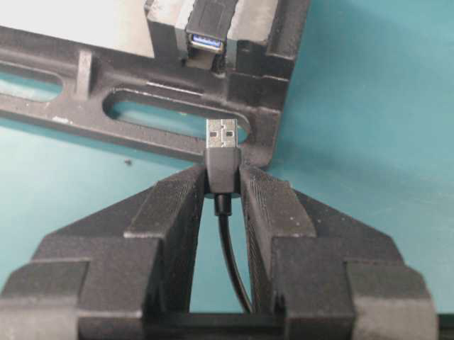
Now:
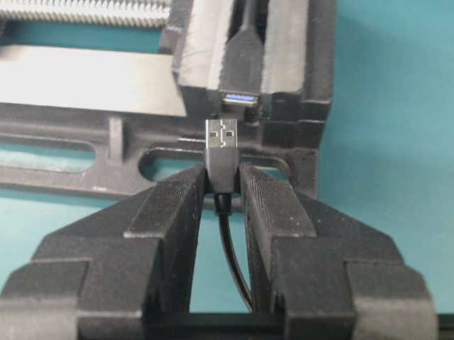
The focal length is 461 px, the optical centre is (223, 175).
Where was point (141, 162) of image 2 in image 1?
[106, 101]
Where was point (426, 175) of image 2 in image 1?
[384, 152]
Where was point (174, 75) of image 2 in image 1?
[146, 11]
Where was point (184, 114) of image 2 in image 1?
[152, 55]
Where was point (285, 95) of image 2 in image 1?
[250, 44]
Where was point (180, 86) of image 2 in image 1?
[149, 21]
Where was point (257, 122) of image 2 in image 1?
[224, 74]
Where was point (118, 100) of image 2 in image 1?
[91, 34]
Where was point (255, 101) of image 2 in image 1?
[220, 48]
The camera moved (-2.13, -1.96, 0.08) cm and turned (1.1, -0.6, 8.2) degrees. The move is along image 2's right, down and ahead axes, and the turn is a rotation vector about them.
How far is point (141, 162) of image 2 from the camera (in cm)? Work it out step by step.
Match in image 1: (106, 101)
Lens distortion: small
Without the rotation = (106, 101) rotated by (-1.1, 0.6, -8.2) degrees = (103, 127)
Disparity in x = 103 − 141 = -38 px
Pixels from centre = 103 − 223 = -120 px
Depth = (focal length × move right − pixels from centre × move ahead) ÷ disparity = (461 × (-2.13) − (-120) × 0.08) ÷ (-38) = (-981.93 − (-9.6)) ÷ (-38) = -972.33 ÷ (-38) = 25.6 cm
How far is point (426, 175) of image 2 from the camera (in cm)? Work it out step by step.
Match in image 1: (384, 152)
Lens distortion: small
Without the rotation = (384, 152) rotated by (-1.1, 0.6, -8.2) degrees = (385, 138)
Disparity in x = 385 − 426 = -41 px
Pixels from centre = 385 − 223 = 162 px
Depth = (focal length × move right − pixels from centre × move ahead) ÷ disparity = (461 × (-2.13) − 162 × 0.08) ÷ (-41) = (-981.93 − 12.96) ÷ (-41) = -994.89 ÷ (-41) = 24.3 cm
